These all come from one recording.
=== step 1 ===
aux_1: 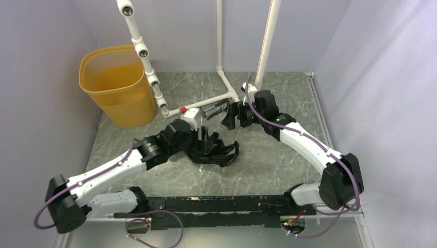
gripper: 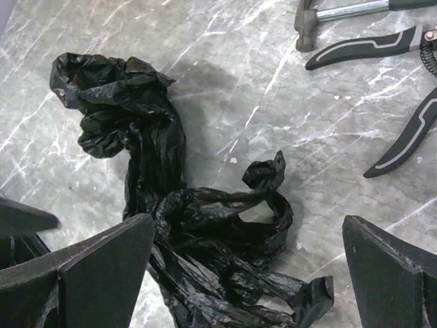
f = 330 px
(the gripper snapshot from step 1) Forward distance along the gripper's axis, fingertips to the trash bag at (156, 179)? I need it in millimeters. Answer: Roughly 138 millimeters
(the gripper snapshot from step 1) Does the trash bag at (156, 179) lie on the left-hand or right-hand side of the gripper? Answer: Left
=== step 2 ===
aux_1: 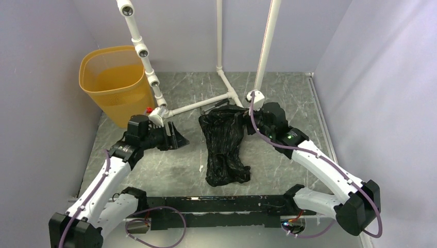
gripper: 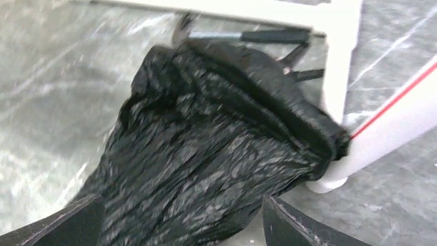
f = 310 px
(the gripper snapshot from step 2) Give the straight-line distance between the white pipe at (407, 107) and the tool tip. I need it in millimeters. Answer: Roughly 117 millimeters
